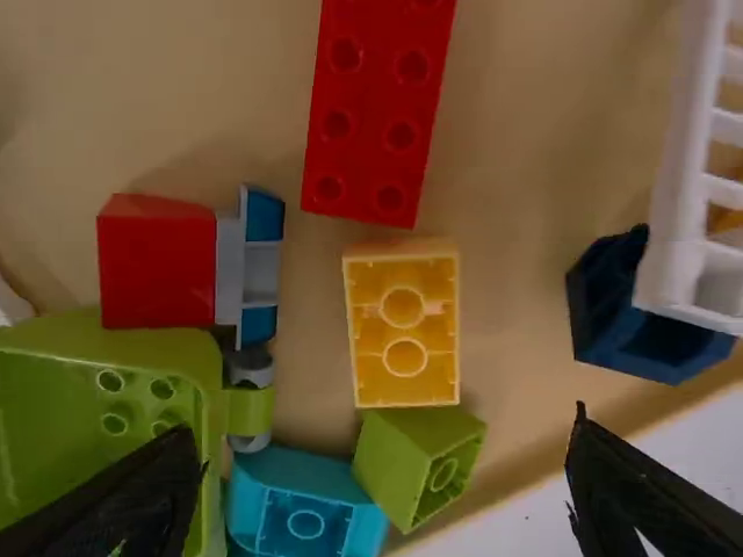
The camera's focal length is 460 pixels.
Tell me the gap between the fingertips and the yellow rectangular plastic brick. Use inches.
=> 1.7 in
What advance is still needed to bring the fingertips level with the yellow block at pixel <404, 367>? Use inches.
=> 1.6 in
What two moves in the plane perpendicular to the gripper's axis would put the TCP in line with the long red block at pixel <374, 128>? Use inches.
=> 0.1 in left, 2.3 in up
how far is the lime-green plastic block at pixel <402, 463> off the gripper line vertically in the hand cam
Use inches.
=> 1.6 in down
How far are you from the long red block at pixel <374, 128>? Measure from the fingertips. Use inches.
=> 3.0 in
